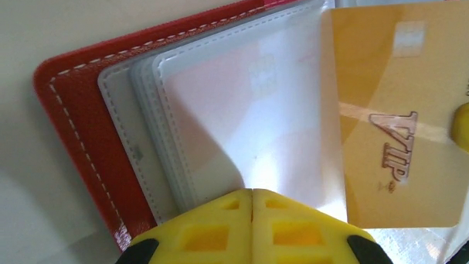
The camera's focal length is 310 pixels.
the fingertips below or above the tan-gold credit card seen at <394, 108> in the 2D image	below
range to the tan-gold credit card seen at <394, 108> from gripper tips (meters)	0.056
